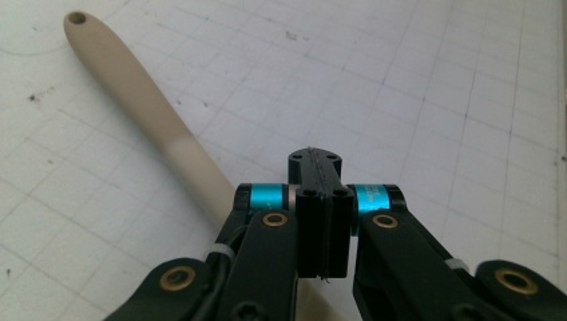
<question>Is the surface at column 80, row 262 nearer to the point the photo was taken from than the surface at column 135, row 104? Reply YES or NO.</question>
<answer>YES</answer>
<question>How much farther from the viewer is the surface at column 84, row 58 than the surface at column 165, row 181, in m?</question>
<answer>0.023 metres</answer>
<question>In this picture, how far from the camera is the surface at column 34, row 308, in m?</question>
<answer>0.104 metres</answer>
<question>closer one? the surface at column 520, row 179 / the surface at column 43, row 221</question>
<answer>the surface at column 43, row 221</answer>
